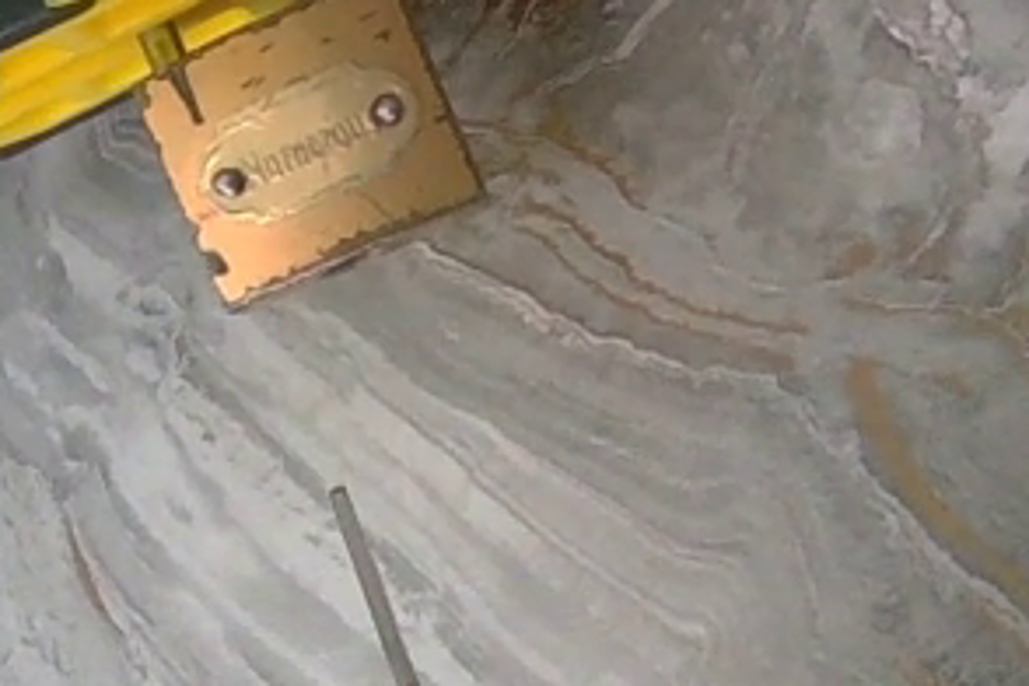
is a 4 centimeters opening between the fingers too small for the padlock? Answer in JSON. -> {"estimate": false}
Which horizontal direction must the padlock itself travel to be centred in the picture? Answer in JSON. -> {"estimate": "right"}
